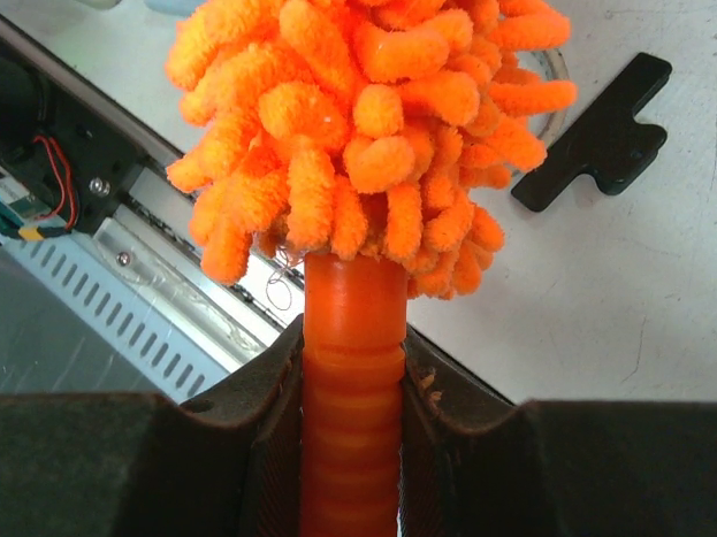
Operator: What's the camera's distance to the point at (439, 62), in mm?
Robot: Approximately 85mm
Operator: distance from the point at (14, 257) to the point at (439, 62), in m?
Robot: Approximately 0.353m
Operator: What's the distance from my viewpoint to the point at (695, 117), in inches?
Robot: Approximately 9.4in
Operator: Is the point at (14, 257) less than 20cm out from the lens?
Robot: No
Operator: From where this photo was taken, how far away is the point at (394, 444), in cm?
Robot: Approximately 10.7cm
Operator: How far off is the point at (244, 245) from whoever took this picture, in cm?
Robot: Approximately 8.9cm
